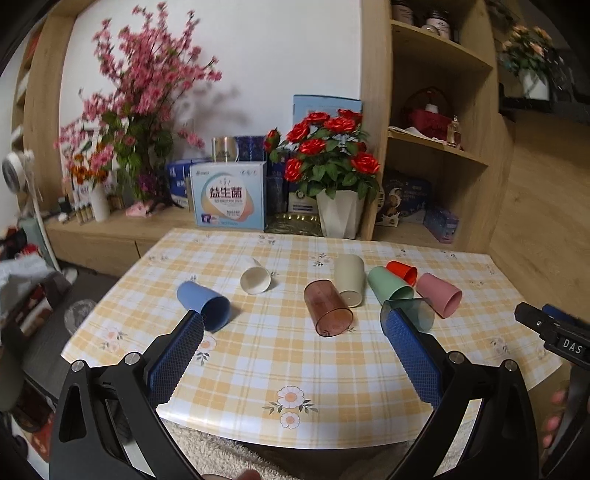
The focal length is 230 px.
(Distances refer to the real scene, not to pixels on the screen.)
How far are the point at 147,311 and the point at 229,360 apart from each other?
22.1cm

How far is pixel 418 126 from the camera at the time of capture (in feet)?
2.265

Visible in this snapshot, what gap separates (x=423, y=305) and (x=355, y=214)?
1.307 feet

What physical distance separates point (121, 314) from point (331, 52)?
1167 mm

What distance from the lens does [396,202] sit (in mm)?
846

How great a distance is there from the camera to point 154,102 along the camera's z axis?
0.630m

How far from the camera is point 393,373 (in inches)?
12.12

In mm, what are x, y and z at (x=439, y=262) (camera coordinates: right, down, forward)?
(469, 54, 620)

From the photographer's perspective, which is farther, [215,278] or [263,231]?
[263,231]

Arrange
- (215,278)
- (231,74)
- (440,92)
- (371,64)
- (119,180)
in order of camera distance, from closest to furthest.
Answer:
(215,278), (371,64), (440,92), (231,74), (119,180)

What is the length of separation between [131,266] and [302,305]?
0.833 m

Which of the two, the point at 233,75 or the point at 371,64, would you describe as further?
the point at 233,75

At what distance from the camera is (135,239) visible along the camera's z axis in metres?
0.764

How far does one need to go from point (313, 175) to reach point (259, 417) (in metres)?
0.570

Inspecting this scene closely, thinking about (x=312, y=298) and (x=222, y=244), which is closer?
(x=312, y=298)

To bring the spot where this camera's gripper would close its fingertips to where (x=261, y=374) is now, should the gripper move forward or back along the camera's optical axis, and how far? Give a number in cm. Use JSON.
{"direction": "forward", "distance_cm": 18.1}

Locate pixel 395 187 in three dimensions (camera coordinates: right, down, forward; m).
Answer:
(0.406, -0.230, 0.820)

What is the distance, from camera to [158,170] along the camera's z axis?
0.918 meters

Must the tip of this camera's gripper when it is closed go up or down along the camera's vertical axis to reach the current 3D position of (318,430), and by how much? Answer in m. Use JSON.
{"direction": "down", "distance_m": 0.215}

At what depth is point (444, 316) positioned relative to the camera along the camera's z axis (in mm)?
410

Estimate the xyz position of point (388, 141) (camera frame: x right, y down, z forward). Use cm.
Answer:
(41.8, -45.6, 85.8)

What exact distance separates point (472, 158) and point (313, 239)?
61.8 cm

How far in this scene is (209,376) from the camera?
29.6cm

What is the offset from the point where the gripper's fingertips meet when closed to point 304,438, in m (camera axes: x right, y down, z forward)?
(0.015, 0.219, 0.089)

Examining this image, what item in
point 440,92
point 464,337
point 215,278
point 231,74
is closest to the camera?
point 464,337

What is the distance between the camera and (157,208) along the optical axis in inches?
38.23

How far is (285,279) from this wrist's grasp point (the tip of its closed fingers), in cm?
40.2
